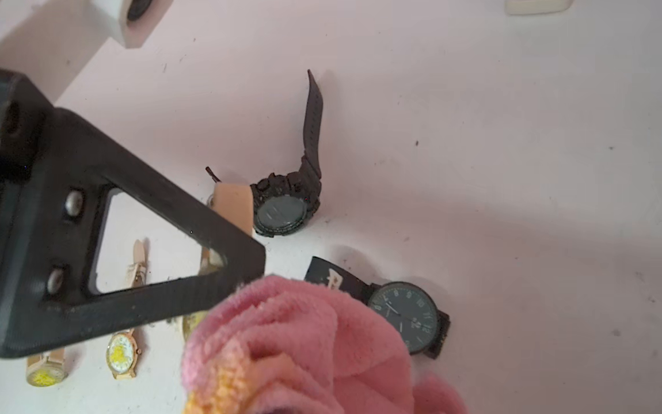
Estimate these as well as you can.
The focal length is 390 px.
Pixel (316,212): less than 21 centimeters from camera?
No.
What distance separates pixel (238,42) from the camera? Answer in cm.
44.9 centimeters.
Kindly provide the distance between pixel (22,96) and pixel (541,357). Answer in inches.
10.3 inches.
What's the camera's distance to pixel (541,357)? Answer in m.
0.239 meters.
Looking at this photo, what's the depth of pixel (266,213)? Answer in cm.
28.3 centimeters.
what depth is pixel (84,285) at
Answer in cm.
10.5 centimeters.
